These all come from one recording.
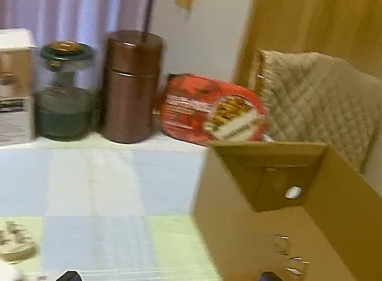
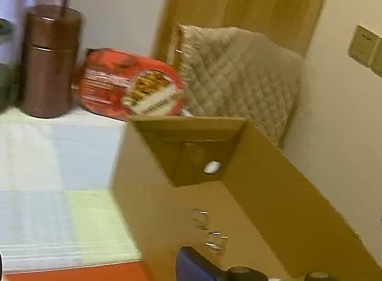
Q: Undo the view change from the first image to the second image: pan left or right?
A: left
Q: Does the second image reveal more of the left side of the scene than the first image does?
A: no
